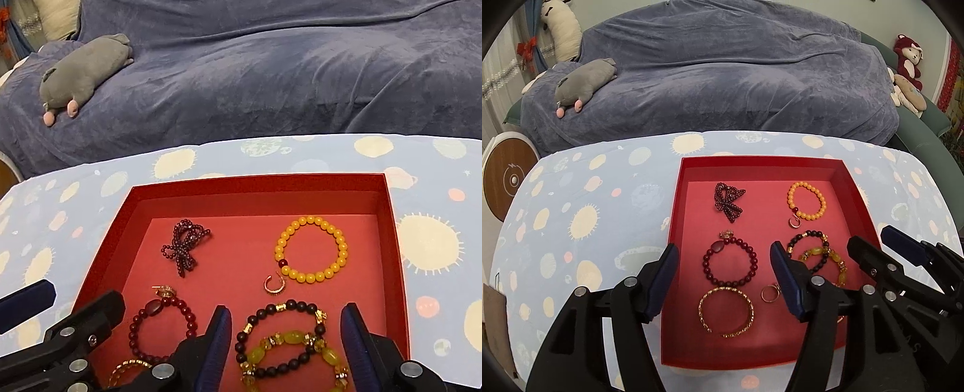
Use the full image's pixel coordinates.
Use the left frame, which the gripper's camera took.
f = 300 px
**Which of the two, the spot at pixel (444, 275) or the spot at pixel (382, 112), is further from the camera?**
the spot at pixel (382, 112)

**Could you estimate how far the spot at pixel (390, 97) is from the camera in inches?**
26 in

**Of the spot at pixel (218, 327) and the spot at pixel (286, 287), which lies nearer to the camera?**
the spot at pixel (218, 327)

